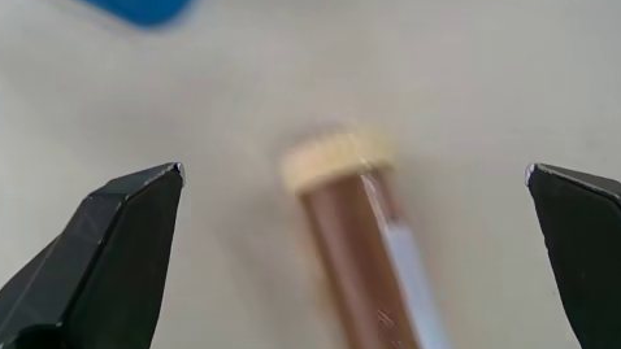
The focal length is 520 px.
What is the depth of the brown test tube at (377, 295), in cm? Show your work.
Real size ≈ 2.7 cm
Opposite edges: (338, 308), (426, 280)
Apparent size = sqrt((426 - 338)^2 + (308 - 280)^2) = 92 px
Depth = focal length * real size / apparent size = 520 * 2.7 / 92 = 15.3 cm
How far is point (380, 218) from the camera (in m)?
0.155
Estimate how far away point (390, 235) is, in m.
0.154
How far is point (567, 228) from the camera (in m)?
0.090
